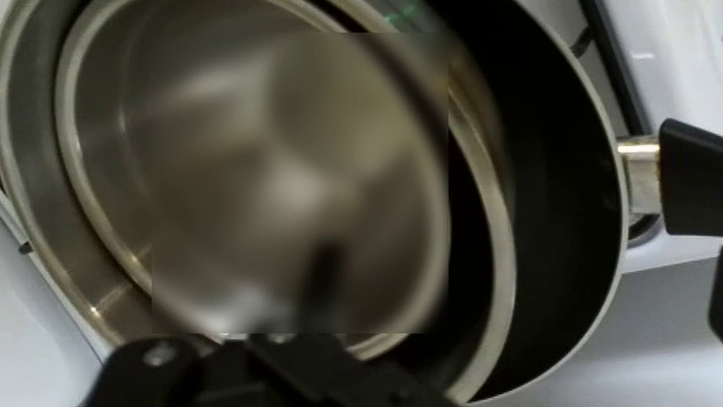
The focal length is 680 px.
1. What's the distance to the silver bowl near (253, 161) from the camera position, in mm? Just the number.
332
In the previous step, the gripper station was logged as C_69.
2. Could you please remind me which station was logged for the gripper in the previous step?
C_69
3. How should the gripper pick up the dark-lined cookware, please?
Grip it firmly by its black handle and keep it level so that anything stacked inside doesn't slide out.
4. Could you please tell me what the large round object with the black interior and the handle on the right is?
A cooking pan
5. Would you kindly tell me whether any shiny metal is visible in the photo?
Yes, there is.
